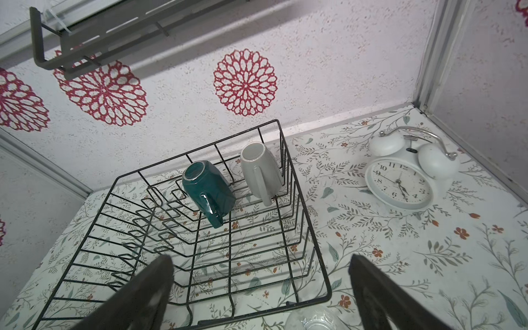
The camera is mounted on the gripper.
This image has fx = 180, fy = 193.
### In a left-right mirrored copy of the photo, which side of the white alarm clock at column 400, row 182 is the grey mug at column 261, row 172 on, right or left?
right

### Interpolating halfway from the teal mug at column 208, row 191 toward the white alarm clock at column 400, row 182, is the new point to the left or right of where you started?
right

### Would an arrow drawn from the gripper pointing toward the teal mug at column 208, row 191 aim to the left or right?
left

